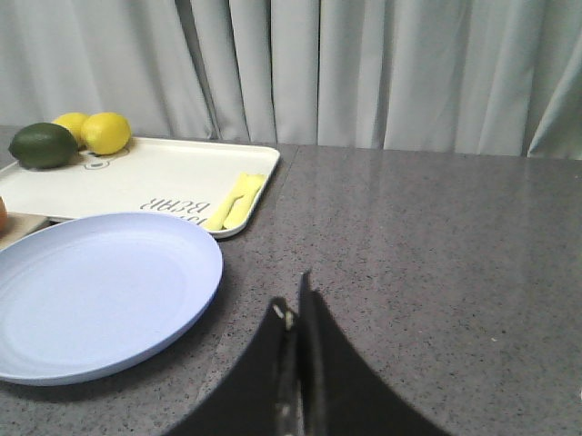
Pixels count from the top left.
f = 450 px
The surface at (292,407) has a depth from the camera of 88 millimetres.
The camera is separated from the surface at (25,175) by 655 millimetres.
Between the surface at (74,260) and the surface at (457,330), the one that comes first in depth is the surface at (457,330).
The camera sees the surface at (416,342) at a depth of 375 millimetres.
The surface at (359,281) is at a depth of 446 millimetres.
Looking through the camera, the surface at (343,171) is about 681 millimetres away.
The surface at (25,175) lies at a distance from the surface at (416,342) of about 585 millimetres.
